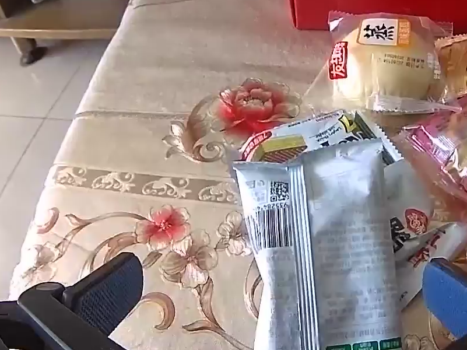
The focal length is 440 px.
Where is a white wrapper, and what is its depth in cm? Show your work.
Position in the image: (317, 210)
Edge pixels: (259, 270), (393, 256)
Apparent size = √((393 - 259)² + (270 - 256)²) = 135 px
Actual size ≈ 5.6 cm
Depth = focal length · actual size / apparent size = 440 · 5.6 / 135 = 18.3 cm
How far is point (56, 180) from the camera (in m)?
0.25
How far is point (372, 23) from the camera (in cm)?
25.5
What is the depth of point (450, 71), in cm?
25.7
